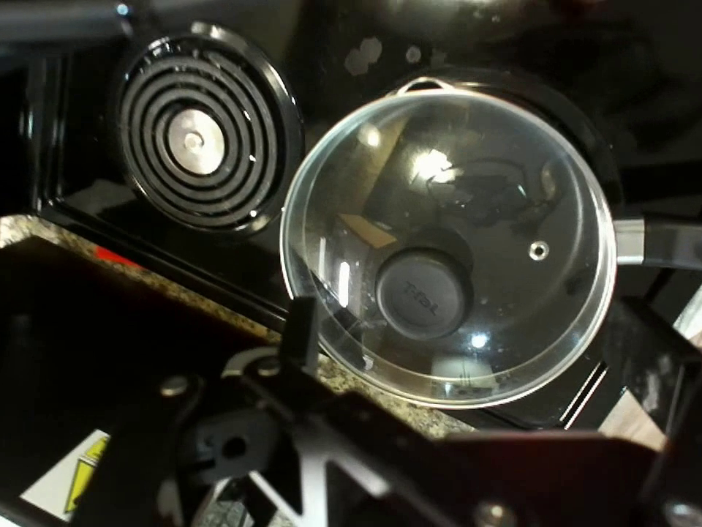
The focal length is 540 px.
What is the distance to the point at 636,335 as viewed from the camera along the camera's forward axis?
14.1 centimetres

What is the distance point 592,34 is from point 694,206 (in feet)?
0.456

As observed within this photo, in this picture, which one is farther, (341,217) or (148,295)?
(148,295)

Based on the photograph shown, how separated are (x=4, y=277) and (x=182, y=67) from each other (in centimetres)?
28.3

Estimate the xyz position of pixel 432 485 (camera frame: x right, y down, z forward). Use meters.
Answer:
(0.011, 0.030, 0.073)

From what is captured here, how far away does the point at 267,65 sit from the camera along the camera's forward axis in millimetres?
425

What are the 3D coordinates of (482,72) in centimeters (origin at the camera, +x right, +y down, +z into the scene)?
(9.5, -13.7, 38.3)

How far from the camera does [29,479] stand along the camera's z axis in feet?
1.198

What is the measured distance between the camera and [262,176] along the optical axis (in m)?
0.460

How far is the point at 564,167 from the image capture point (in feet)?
0.887

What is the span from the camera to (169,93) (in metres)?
0.449

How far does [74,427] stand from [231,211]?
21.1cm

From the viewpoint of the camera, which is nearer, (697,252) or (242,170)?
(697,252)

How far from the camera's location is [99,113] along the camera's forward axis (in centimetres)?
49.2

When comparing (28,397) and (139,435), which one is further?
(28,397)

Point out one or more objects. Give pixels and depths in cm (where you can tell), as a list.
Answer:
- bare coil burner (197, 139): 46.0 cm
- dark knob (421, 293)
- big lid (494, 314)

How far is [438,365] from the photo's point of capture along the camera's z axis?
1.039 feet

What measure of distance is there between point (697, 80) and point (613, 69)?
52 millimetres
